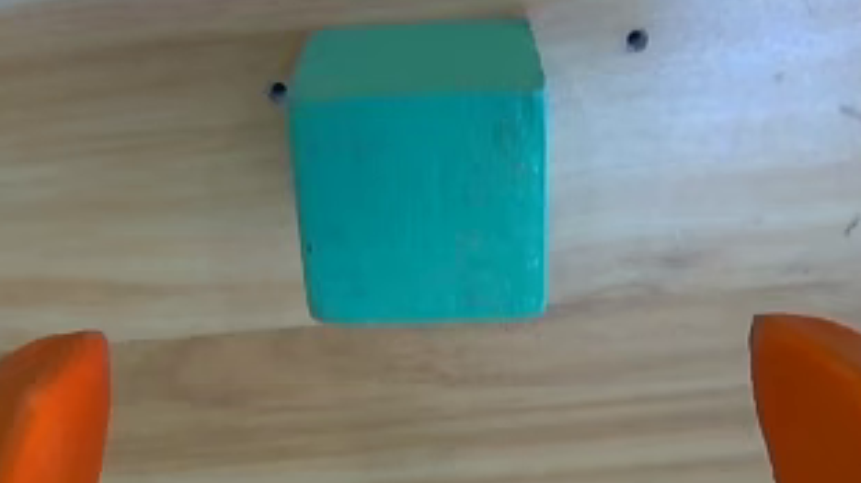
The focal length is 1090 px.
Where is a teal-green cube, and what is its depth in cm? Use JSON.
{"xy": [423, 172], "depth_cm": 16.9}
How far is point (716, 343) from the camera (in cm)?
22.9
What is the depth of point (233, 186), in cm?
21.9
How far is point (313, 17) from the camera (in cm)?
20.1
